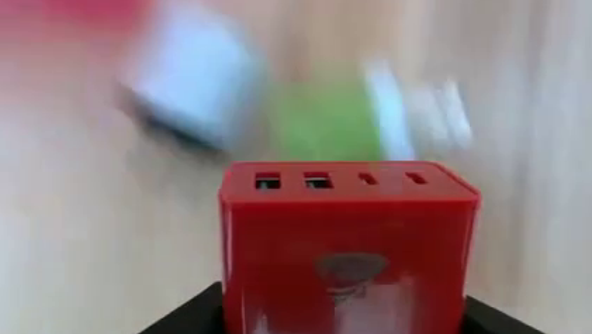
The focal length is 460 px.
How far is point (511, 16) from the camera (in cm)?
13.7
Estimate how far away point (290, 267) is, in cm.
7.8
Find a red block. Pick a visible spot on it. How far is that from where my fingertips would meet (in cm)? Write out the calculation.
Where the fingertips would meet: pixel (335, 302), depth ~ 10.9 cm
Red block: pixel (346, 307), depth ~ 8.1 cm
Forward = object depth - fingertip depth = 8.1 - 10.9 = -2.8 cm
Right of the fingertips ~ -0.1 cm
Down from the fingertips ~ -0.4 cm
Straight-line distance = sqrt(forward**2 + right**2 + down**2) = sqrt((-2.8)**2 + (-0.1)**2 + (-0.4)**2) = 2.8 cm
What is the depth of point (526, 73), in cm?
13.8
